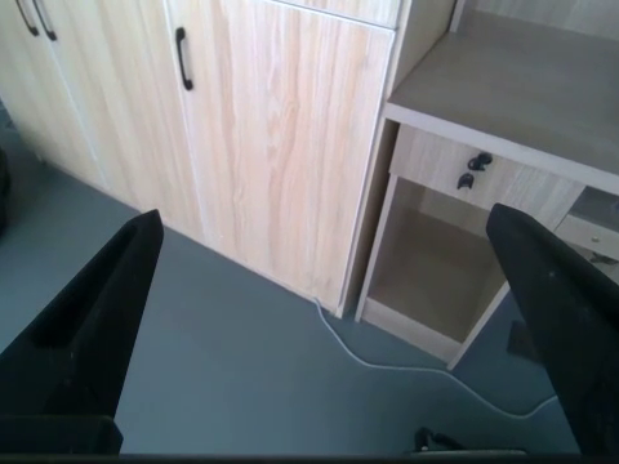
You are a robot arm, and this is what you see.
What is the depth value of the spot at (551, 23)? Tell me briefly. Somewhere near 84.2 cm.
Depth of the spot at (431, 270) from the viewer? Tell me briefly. Somewhere near 108.5 cm.
Can you estimate how far the spot at (194, 297) is from the spot at (176, 183)? Tell me briefly. Roughly 30.2 cm in a straight line.
Estimate the distance between the camera and the spot at (401, 371). Answer in a sentence. It's about 101.6 cm away.
Can you measure the spot at (401, 371) to the spot at (342, 147)? Tell me briefly. Looks like 58.1 cm.
Measured from the camera, is the spot at (342, 147) farther than the spot at (53, 116)? (yes/no) No
what's the real distance the spot at (431, 270) to the spot at (53, 116)
Answer in a sentence. They're about 107.2 cm apart.
the depth at the spot at (194, 297)? Tell me briefly. Somewhere near 109.7 cm.
